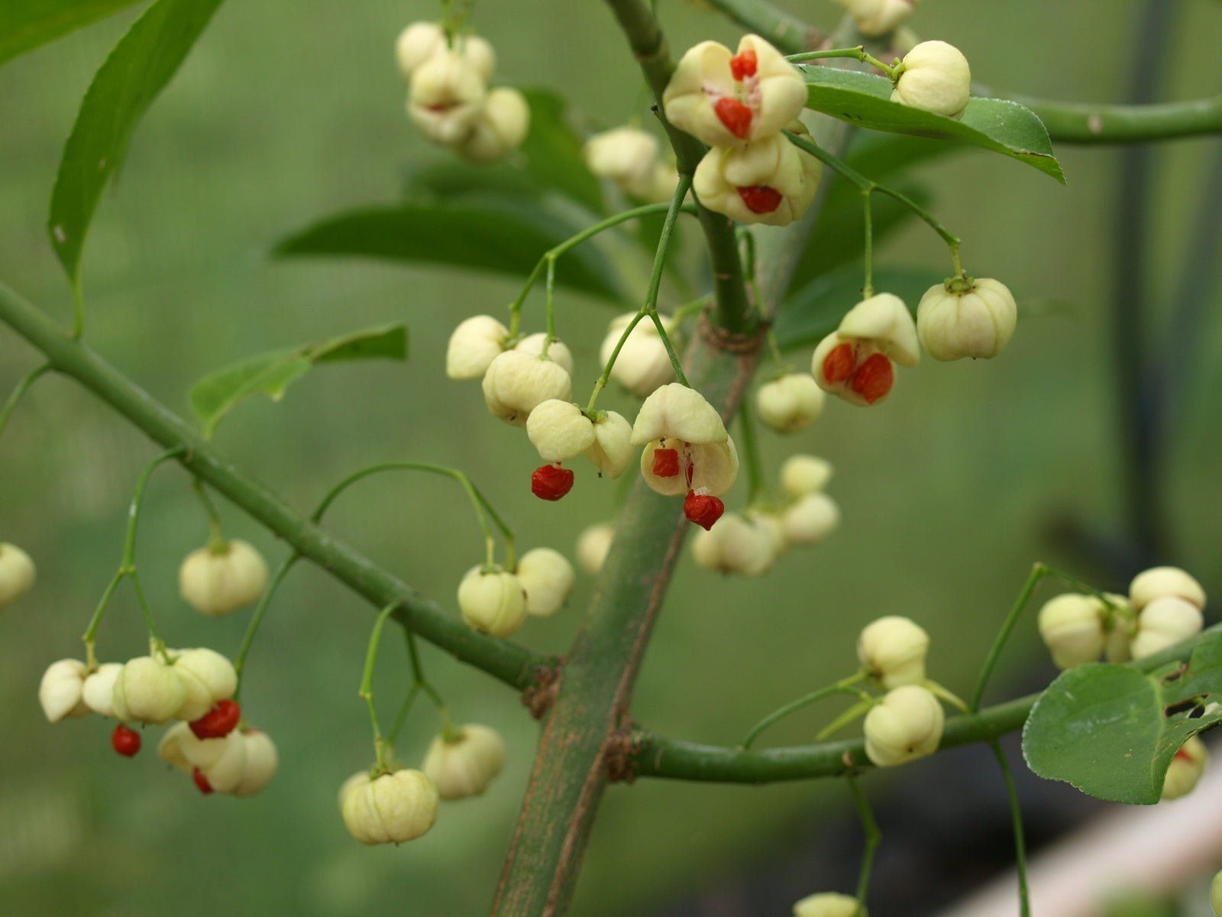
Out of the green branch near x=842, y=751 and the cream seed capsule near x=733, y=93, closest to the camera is the cream seed capsule.
